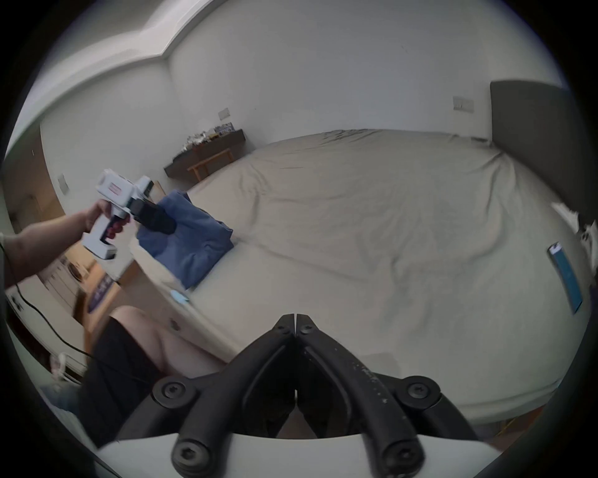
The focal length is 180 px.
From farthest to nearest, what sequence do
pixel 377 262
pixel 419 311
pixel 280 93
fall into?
pixel 280 93
pixel 377 262
pixel 419 311

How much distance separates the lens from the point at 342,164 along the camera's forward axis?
599 millimetres

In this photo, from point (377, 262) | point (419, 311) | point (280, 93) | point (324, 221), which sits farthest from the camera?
point (280, 93)

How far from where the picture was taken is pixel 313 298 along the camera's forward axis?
9.22 inches

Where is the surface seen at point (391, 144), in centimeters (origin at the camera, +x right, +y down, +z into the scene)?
(40.9, -42.0, 64.2)

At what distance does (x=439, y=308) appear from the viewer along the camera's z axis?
15.4 centimetres

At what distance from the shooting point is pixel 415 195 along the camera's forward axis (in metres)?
0.326

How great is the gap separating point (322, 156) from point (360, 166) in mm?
292

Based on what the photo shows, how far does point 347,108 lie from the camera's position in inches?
42.37

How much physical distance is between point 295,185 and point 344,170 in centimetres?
17.7

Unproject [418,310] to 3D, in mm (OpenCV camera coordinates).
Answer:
(140, 83, 166)

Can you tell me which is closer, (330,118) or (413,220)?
(413,220)

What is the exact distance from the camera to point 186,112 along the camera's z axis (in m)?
1.599

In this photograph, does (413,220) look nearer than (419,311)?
No

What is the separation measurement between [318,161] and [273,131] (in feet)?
3.522

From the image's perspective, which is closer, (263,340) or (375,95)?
(263,340)

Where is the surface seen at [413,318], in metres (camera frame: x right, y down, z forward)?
(0.131, 0.090, 0.163)

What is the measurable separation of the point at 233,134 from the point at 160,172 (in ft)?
3.374

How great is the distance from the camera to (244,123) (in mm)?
1499

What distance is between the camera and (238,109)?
55.24 inches

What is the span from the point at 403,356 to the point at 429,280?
0.347ft

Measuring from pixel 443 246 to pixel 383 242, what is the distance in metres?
0.101

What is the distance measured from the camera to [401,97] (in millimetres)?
836
